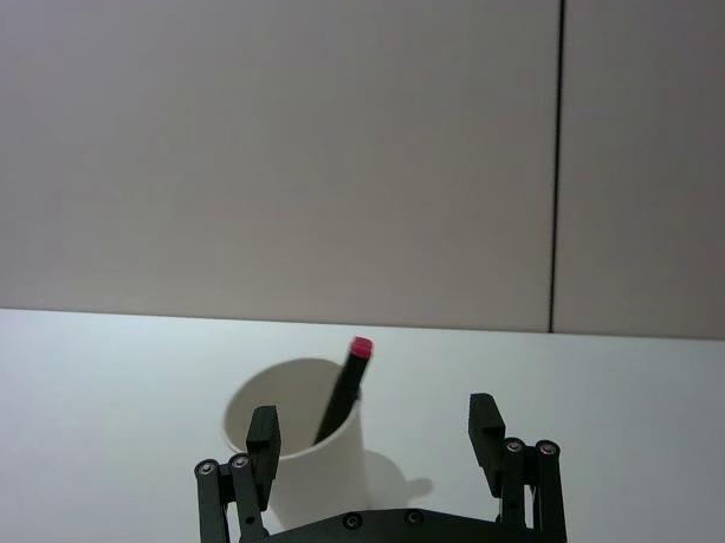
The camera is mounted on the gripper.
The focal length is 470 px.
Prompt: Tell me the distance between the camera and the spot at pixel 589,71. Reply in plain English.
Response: The spot at pixel 589,71 lies at roughly 36.3cm from the camera.

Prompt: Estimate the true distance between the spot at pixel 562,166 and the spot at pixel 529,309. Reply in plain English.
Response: Between the spot at pixel 562,166 and the spot at pixel 529,309, the distance is 15.8cm.

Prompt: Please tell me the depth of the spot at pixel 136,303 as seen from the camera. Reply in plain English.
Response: From where the picture was taken, the spot at pixel 136,303 is about 64.0cm away.

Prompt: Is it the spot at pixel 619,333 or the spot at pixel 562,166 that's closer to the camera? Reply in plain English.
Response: Looking at the spot at pixel 619,333 and the spot at pixel 562,166, what sits nearer the lens is the spot at pixel 562,166.

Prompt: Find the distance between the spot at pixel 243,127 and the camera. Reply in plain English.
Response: The range from the camera to the spot at pixel 243,127 is 46.2cm.

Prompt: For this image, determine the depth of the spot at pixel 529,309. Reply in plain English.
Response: Seen from the camera, the spot at pixel 529,309 lies at a depth of 49.4cm.

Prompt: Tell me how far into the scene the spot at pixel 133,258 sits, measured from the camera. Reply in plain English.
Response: The spot at pixel 133,258 appears at a camera distance of 59.8cm.

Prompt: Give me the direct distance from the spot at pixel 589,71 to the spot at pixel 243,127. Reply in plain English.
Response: From the spot at pixel 589,71 to the spot at pixel 243,127 it is 31.2cm.

